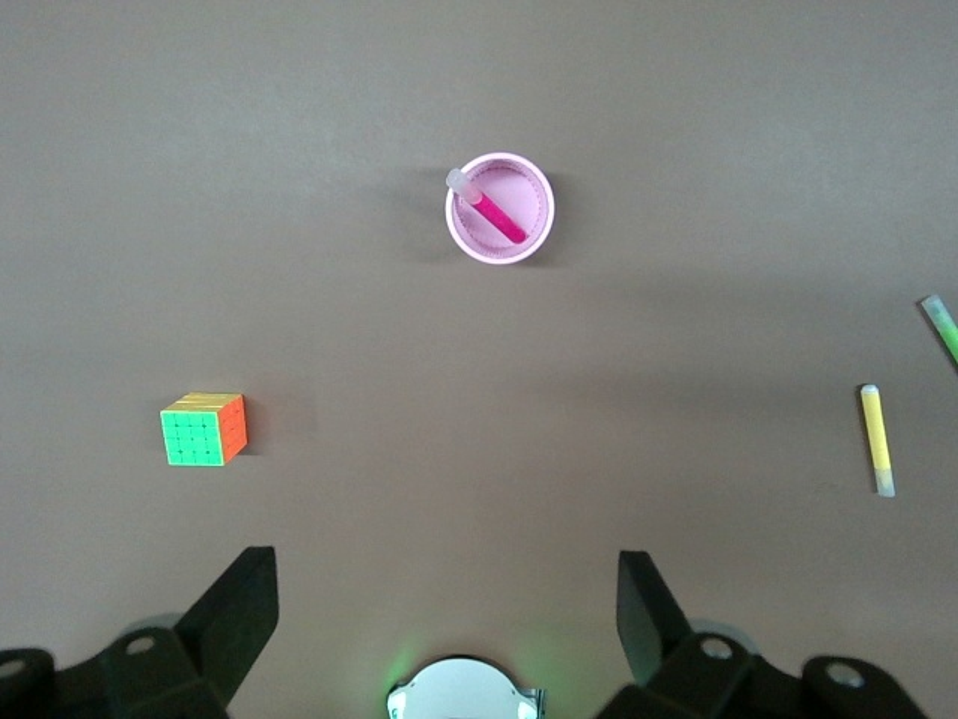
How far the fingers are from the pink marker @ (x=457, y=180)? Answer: The fingertips are 0.362 m from the pink marker @ (x=457, y=180).
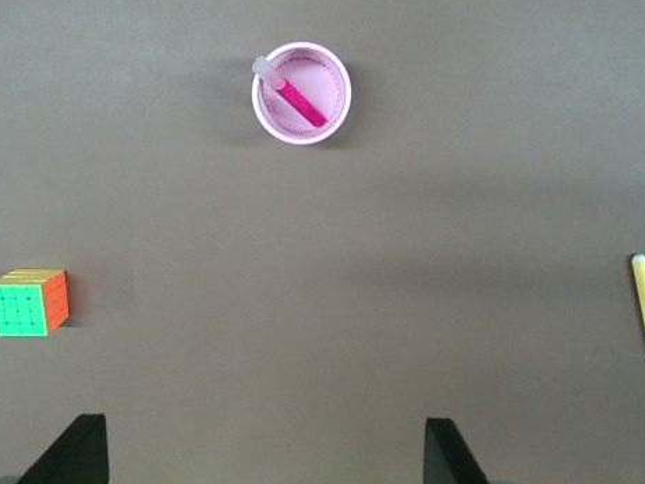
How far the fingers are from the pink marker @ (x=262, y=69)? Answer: The fingertips are 0.374 m from the pink marker @ (x=262, y=69).
